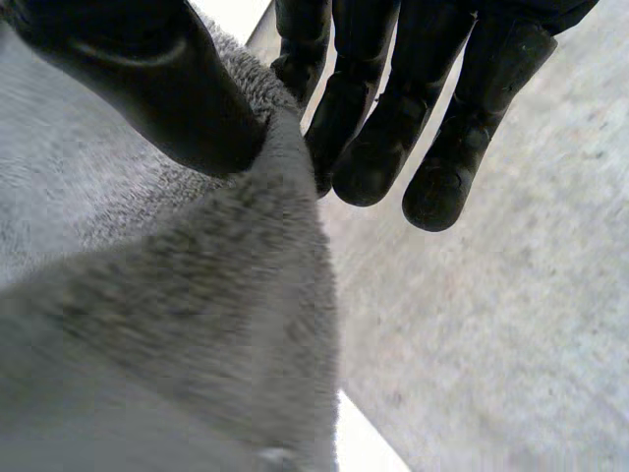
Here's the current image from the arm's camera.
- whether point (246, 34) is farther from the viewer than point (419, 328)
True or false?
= True.
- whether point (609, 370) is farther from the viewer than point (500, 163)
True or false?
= False.
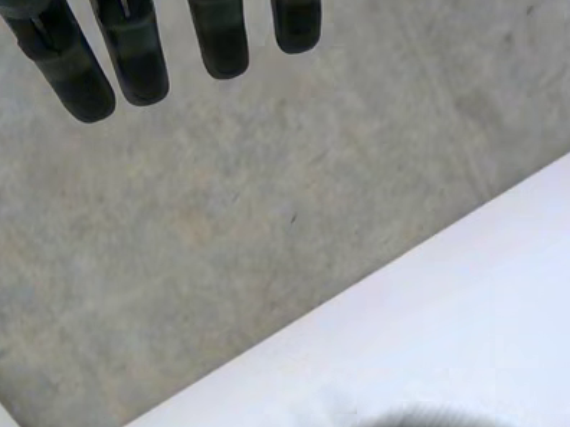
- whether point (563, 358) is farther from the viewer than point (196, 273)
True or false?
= False.
